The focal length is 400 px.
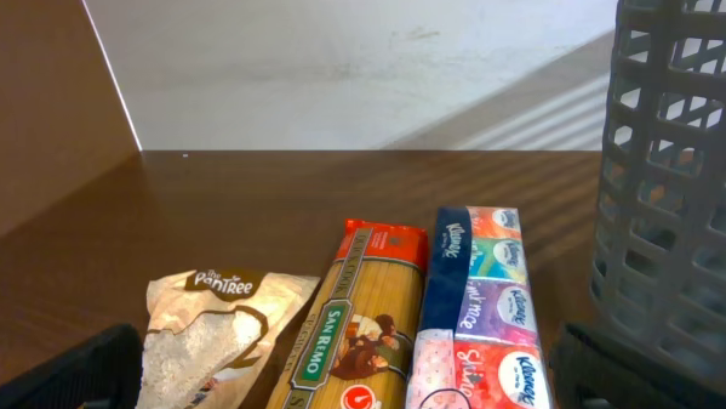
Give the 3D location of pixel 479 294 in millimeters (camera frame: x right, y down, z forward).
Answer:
(81, 62, 272)

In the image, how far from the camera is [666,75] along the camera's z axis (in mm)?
180

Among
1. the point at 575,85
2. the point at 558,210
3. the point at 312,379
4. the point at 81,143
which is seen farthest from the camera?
the point at 81,143

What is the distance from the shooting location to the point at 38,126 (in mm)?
540

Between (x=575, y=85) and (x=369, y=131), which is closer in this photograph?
(x=575, y=85)

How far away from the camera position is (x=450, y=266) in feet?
0.99

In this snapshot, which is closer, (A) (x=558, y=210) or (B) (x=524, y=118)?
(A) (x=558, y=210)

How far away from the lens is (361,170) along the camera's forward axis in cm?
58.3

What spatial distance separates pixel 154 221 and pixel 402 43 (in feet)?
1.35

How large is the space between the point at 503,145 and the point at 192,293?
0.48 m

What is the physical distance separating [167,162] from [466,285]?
1.884 ft

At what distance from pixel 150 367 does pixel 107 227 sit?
494 mm

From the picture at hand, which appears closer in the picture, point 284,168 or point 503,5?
point 503,5

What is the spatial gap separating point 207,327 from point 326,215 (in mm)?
216

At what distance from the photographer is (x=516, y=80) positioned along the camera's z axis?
0.55m

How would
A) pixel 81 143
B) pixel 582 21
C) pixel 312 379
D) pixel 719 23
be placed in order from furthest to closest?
pixel 81 143, pixel 582 21, pixel 312 379, pixel 719 23

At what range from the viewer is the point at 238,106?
0.65 metres

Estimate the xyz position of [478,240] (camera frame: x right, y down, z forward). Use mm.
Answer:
(94, 30, 321)

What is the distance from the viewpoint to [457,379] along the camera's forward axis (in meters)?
0.22

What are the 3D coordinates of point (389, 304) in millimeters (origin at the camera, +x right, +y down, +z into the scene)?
(21, 76, 303)

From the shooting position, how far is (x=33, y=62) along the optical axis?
0.53 meters

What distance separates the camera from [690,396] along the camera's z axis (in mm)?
61

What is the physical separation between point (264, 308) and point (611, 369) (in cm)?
28.3
